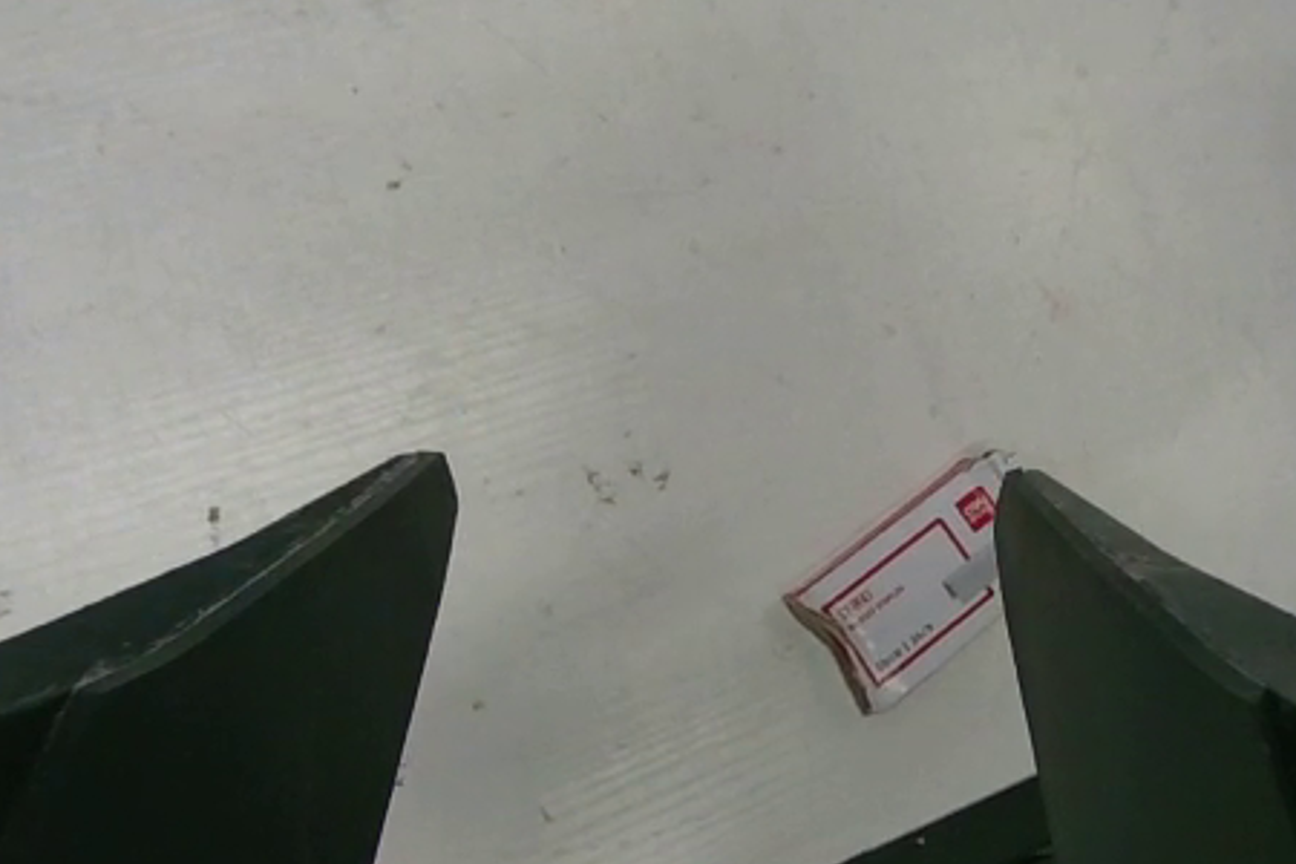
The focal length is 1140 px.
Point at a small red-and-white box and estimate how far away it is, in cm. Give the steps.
Pixel: (908, 594)
Opposite edges: (884, 519), (975, 635)
Size in pixels = sqrt((975 - 884)^2 + (635 - 519)^2) = 147 px
Real size: about 4.0 cm
Distance = focal length * real size / size in pixels = 1140 * 4.0 / 147 = 31.0 cm
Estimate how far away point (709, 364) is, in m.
0.317
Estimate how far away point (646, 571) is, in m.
0.304
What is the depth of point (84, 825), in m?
0.071
